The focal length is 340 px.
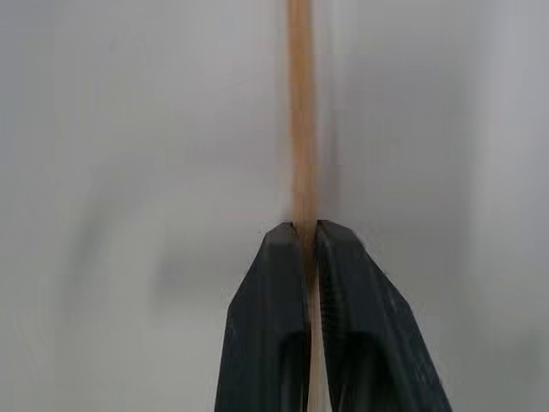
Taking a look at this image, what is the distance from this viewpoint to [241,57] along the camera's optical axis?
0.099 m

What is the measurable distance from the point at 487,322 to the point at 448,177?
45 mm

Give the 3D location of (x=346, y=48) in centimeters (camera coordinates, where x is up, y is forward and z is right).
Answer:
(4.7, 10.0, 2.1)

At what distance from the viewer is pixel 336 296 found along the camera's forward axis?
0.220 feet

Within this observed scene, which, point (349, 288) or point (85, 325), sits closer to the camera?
point (349, 288)

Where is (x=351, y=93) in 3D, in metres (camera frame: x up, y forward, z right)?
(0.034, 0.101, 0.023)

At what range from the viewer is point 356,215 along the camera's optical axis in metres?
0.100

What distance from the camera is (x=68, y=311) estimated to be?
10.1 cm

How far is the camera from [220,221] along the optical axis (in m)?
0.101

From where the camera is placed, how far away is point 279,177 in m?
0.099

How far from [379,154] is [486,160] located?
35 mm

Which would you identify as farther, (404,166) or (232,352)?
(404,166)

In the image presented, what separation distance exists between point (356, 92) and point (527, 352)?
0.094 meters

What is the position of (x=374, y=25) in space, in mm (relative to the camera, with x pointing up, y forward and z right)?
(55, 102, 30)

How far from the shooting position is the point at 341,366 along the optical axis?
0.065 meters

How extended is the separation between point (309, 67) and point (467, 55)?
51 mm

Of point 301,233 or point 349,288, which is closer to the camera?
point 349,288

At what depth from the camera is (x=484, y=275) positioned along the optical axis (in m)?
0.103

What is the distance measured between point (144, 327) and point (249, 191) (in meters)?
0.051

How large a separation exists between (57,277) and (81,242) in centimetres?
1.3

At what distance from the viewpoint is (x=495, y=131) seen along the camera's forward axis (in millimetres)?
106
